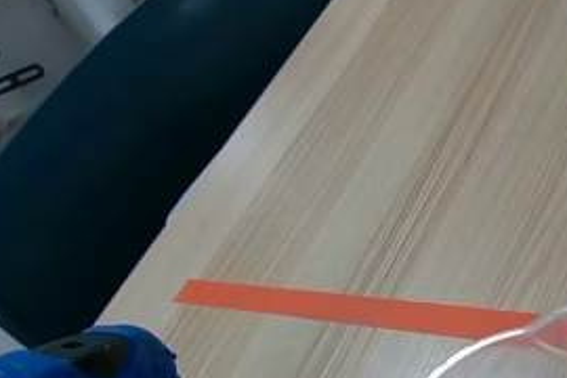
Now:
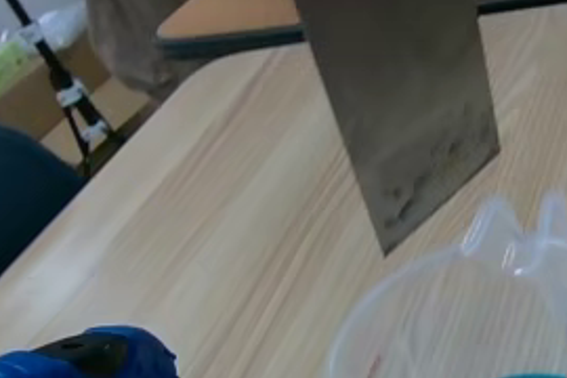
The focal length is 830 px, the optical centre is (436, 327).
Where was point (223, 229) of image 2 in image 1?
[460, 13]
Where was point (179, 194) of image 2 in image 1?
out of view
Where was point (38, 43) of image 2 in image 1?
out of view
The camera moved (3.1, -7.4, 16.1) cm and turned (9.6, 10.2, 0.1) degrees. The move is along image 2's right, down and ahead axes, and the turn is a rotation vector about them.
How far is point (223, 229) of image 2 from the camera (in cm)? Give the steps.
In image 1: (460, 13)
Lens distortion: small
Corrected for the turn = (460, 13) rotated by (-9.6, -10.2, -0.1) degrees = (313, 162)
Parallax in x = 313 - 223 = 90 px
Pixels from centre = 313 - 436 = -123 px
Depth = (focal length * move right - pixels from centre * move ahead) / parallax = (830 * 3.1 - (-123) * 16.1) / 90 = (2573 - (-1980.3)) / 90 = 4553.3 / 90 = 50.6 cm
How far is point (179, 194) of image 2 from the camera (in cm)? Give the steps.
In image 1: out of view, so can't triangulate
Depth by eye ≈ 54.9 cm
